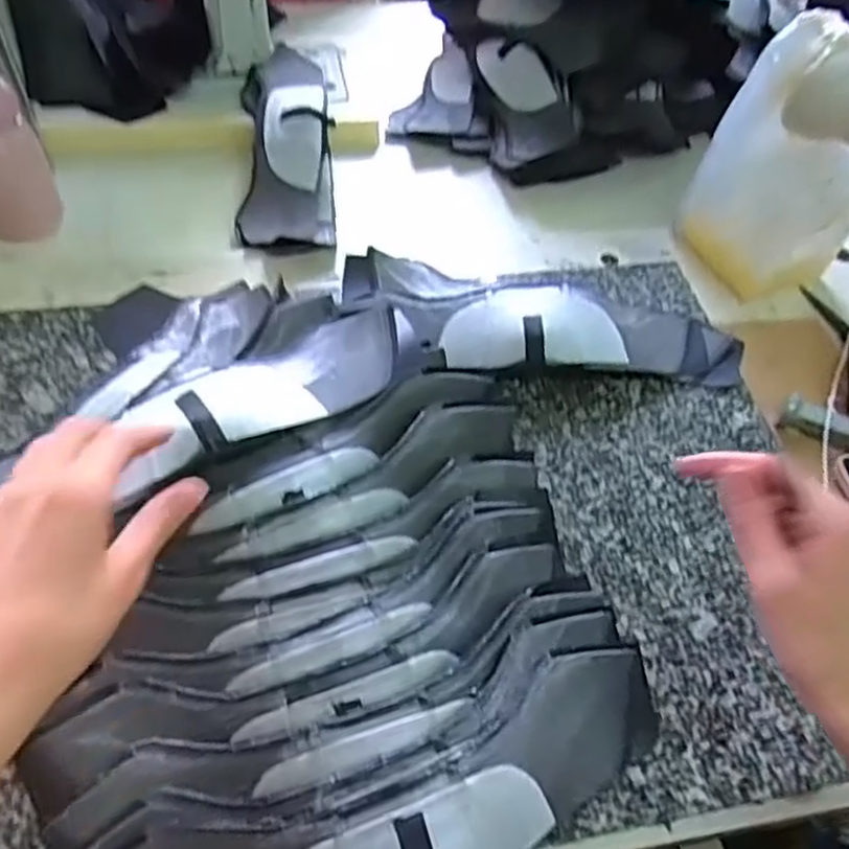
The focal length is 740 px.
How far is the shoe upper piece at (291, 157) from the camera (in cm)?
78.4
